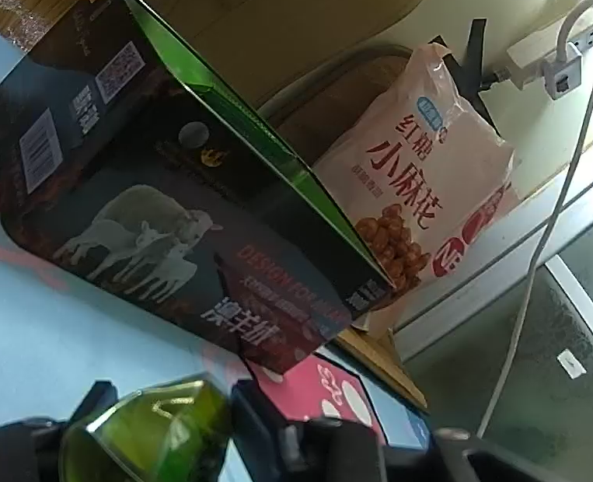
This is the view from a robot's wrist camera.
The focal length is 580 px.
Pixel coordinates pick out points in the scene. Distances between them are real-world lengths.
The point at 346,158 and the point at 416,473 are 0.394 m apart.
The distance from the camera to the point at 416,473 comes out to 0.098 m.
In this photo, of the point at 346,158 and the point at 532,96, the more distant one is the point at 532,96.
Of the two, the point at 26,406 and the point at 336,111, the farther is the point at 336,111.
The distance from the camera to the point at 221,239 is 0.228 m.
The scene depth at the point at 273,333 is 0.293 m.
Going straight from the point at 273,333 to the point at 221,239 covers 0.083 m.
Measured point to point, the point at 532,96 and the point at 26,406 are 0.614 m apart.
